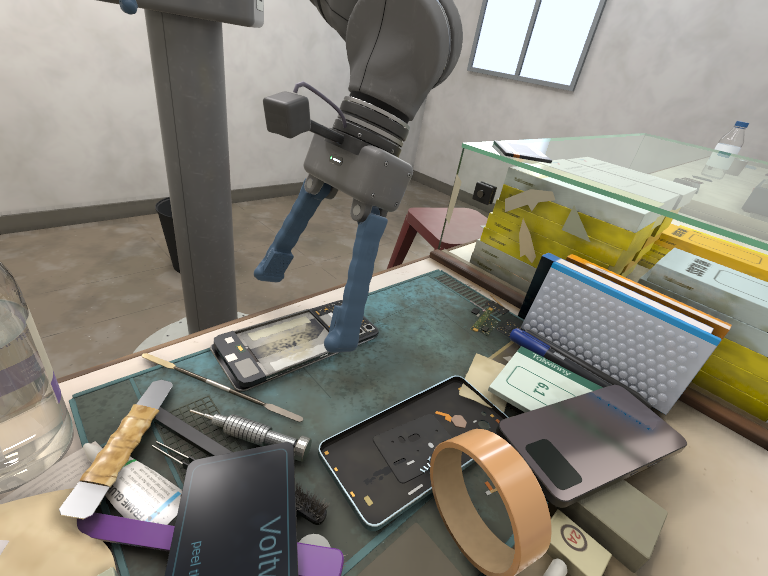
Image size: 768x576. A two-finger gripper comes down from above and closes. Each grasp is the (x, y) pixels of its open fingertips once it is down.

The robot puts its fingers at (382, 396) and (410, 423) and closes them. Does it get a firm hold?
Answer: Yes

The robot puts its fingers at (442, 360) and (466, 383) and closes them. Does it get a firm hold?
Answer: No

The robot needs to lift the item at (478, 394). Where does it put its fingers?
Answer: [[387, 400], [403, 419]]

